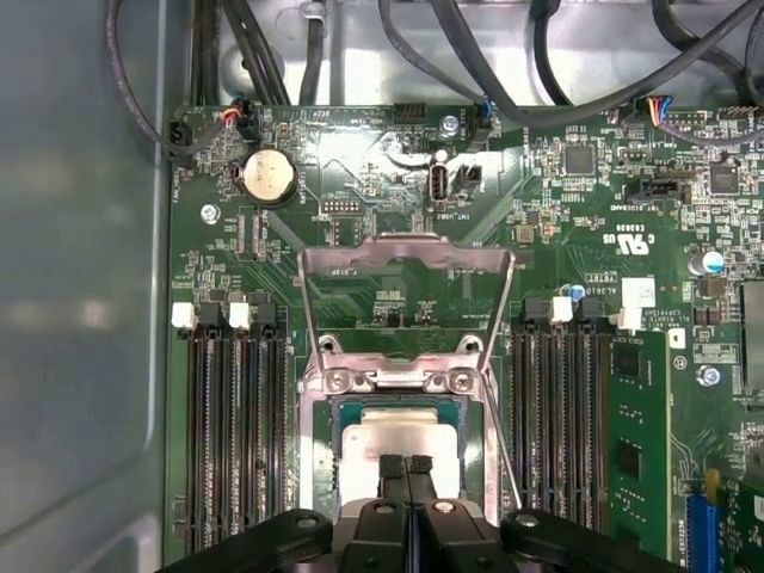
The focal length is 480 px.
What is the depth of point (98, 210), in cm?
14.4
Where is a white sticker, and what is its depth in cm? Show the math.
Location: (638, 289)
Endpoints: (622, 292), (654, 292)
Size in the image = 654 − 622 = 32 px
Actual size ≈ 1.3 cm
Distance = focal length × actual size / size in the image = 480 × 1.3 / 32 = 19.5 cm
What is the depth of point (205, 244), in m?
0.19
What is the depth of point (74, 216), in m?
0.13
